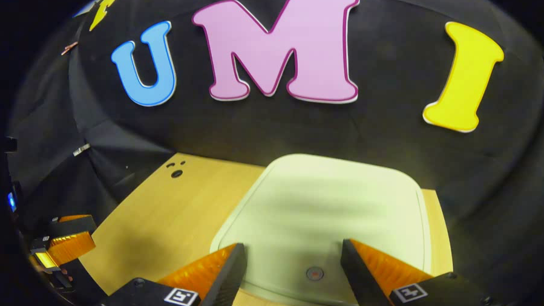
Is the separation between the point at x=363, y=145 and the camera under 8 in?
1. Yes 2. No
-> 2.
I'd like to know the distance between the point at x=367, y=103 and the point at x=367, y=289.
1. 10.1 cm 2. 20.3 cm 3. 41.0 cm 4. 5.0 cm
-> 3.
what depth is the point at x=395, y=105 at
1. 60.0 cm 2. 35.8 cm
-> 2.
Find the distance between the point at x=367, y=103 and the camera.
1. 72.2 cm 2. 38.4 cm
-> 2.
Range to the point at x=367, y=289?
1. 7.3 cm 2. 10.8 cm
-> 1.
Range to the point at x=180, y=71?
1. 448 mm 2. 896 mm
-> 1.
